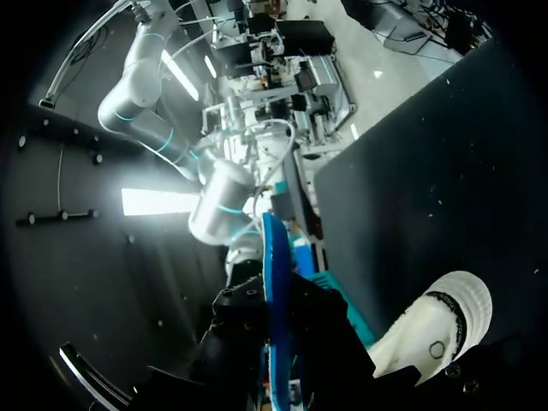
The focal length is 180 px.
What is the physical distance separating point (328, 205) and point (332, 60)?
184.3 cm

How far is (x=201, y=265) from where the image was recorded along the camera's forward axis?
418.7 cm

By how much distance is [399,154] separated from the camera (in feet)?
0.513

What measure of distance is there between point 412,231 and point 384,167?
0.284ft

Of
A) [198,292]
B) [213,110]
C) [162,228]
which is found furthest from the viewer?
[198,292]

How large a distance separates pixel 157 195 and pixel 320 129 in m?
2.608

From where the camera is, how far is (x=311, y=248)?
4.591 ft

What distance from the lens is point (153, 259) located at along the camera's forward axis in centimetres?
261.9

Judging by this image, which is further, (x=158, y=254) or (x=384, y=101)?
(x=158, y=254)

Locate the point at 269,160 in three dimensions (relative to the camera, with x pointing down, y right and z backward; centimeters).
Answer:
(-135.9, -26.1, -480.7)

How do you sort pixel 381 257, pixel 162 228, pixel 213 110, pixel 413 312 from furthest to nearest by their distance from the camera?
1. pixel 162 228
2. pixel 213 110
3. pixel 381 257
4. pixel 413 312

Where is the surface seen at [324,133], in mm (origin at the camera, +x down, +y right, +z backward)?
(-1163, 680, -2494)

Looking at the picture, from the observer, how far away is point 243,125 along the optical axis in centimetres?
167.1

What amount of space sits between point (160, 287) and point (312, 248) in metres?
2.947

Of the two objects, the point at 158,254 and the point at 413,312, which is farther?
the point at 158,254

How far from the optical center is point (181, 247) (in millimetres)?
3530

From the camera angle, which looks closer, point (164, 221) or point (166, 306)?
point (166, 306)

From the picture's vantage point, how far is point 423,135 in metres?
0.111

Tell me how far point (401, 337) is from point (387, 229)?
0.482ft

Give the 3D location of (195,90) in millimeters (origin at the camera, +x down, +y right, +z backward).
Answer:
(-3098, -2146, -3548)

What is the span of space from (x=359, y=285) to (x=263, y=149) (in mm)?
4749

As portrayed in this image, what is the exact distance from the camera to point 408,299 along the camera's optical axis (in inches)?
6.40

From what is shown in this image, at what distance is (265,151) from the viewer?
4693 millimetres
